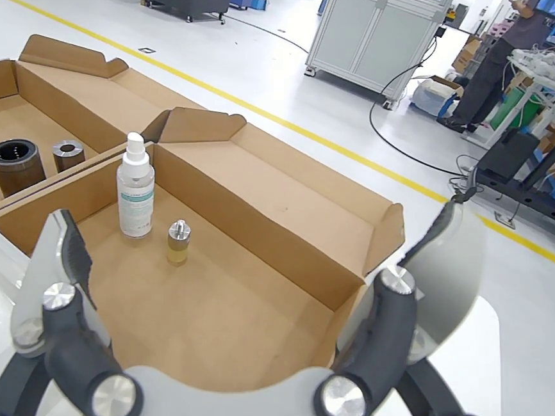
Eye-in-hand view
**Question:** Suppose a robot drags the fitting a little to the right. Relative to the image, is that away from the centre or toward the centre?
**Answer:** toward the centre

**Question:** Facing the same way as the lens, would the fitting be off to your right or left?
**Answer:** left

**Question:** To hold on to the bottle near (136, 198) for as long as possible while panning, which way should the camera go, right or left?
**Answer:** left

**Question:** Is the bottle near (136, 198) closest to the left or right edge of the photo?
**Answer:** left

